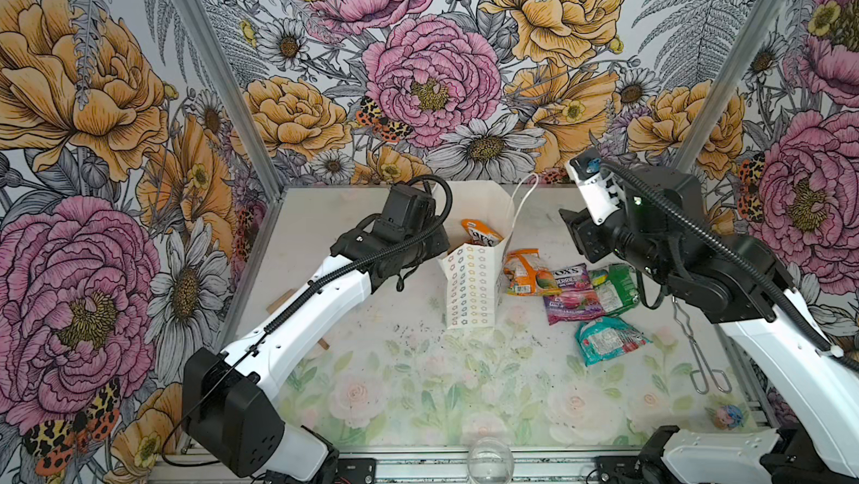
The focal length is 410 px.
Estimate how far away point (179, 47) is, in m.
0.848
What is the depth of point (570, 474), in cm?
78.2
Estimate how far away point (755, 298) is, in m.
0.378
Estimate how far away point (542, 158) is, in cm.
119.1
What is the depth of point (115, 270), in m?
0.687
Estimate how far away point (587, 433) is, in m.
0.816
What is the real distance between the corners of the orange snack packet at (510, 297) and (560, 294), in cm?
12.1
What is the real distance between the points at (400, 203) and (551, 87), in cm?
61.9
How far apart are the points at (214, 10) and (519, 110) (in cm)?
72.4
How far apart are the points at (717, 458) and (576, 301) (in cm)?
43.3
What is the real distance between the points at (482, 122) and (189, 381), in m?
0.878
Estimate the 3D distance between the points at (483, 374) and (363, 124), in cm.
69.9
